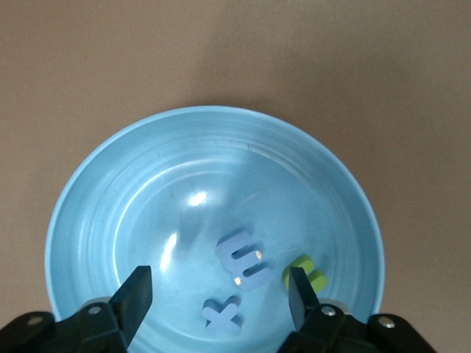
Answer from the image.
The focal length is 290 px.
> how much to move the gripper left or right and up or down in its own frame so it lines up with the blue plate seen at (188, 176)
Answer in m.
0.021 to the left, 0.062 up
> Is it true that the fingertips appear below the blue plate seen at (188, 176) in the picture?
yes
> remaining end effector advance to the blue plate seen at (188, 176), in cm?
2.2
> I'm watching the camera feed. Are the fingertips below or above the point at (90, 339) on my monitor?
above
